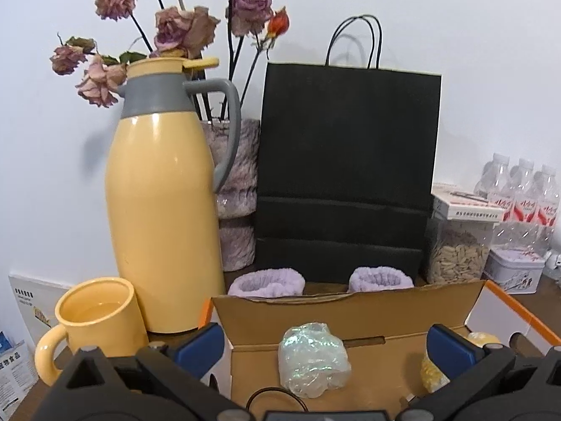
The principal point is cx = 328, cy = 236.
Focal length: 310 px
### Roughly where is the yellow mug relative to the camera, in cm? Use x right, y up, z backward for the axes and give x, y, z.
(-20.9, -6.5, -22.4)

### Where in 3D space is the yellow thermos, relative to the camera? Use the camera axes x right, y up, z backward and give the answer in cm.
(-16.5, 3.5, -29.2)

